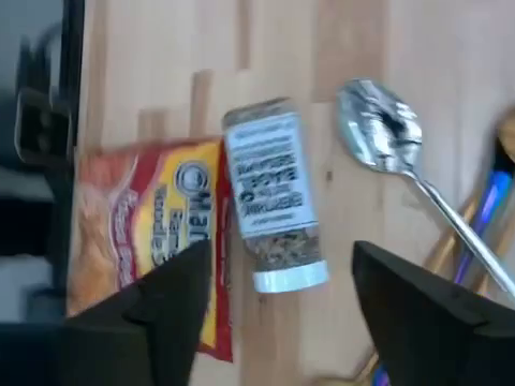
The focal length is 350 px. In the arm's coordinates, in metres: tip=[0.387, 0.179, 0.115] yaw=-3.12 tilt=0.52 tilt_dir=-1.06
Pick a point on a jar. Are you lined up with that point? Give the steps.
Jar: pixel (271, 204)
Going straight down, the gripper lands at: (311, 244)
Offset right in the picture: about -0.021 m
Offset up in the picture: about 0.021 m
Picture right, in the arm's axes = (cos(yaw), sin(yaw)) = (cos(-3.12), sin(-3.12)) = (-1.000, -0.022)
Picture up, in the arm's axes = (-sin(yaw), cos(yaw)) = (0.022, -1.000)
Move = offset right * picture right + offset up * picture up = -0.021 * (-1.000, -0.022) + 0.021 * (0.022, -1.000) = (0.021, -0.021) m
New position = tip + move = (0.387, 0.179) + (0.021, -0.021) = (0.408, 0.158) m
Length of the move = sqrt(0.021^2 + (-0.021)^2) = 0.030 m
Lined up (within 0.02 m)? 0.030 >= 0.02, so no
